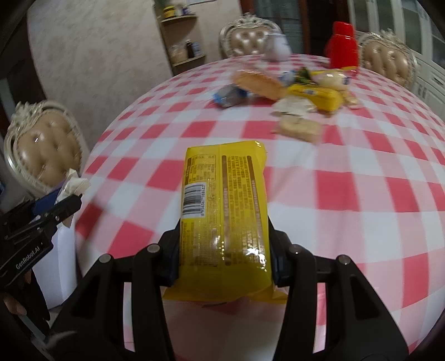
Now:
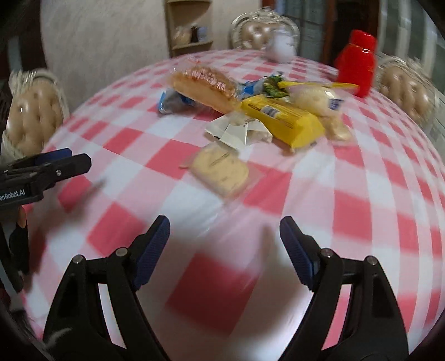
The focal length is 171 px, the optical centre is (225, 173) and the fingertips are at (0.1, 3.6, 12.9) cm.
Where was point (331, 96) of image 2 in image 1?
[343, 76]
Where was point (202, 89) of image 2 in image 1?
[261, 83]
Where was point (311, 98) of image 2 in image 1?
[330, 79]
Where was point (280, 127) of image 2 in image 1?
[318, 100]
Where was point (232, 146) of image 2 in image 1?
[298, 114]
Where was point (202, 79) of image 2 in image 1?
[261, 75]
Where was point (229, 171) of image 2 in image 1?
[306, 126]
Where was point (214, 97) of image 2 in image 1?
[269, 88]
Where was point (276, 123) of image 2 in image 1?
[317, 98]
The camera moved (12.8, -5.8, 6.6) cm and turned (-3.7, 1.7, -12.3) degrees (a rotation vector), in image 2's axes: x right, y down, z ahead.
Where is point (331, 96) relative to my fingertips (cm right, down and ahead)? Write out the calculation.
In image 1: (343, 76)
Lens distortion: too large to triangulate
Depth: about 15.7 cm
Right of the camera: about 12.4 cm
Down from the camera: about -9.0 cm
Offset = (right, down, depth) - fingertips = (12.4, -9.0, 15.7) - (0.1, 3.6, 12.9) = (12.3, -12.6, 2.8) cm
Between the fingers? no
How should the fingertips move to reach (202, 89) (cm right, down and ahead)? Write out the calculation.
In image 1: (261, 83)
Lens distortion: too large to triangulate
Depth: about 20.3 cm
Right of the camera: about -3.0 cm
Down from the camera: about -11.0 cm
Offset = (right, down, depth) - fingertips = (-3.0, -11.0, 20.3) - (0.1, 3.6, 12.9) = (-3.1, -14.6, 7.4) cm
Between the fingers? no
